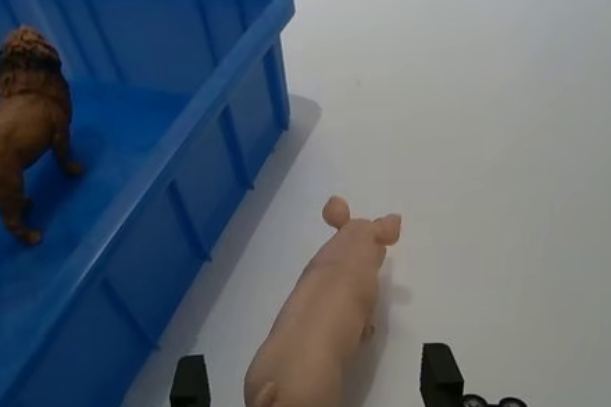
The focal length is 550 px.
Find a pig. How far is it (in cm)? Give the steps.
Pixel: (324, 320)
Opposite edges: (279, 313), (361, 344)
Size in pixels = √((361 − 279)² + (344 − 313)²) = 88 px
Physical size ≈ 2.9 cm
Depth = focal length × physical size ÷ size in pixels = 550 × 2.9 ÷ 88 = 18.1 cm
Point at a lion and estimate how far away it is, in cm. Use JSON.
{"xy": [28, 125], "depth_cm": 25.4}
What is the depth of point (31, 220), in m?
0.277
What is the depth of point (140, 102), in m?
0.329
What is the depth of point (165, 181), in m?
0.193
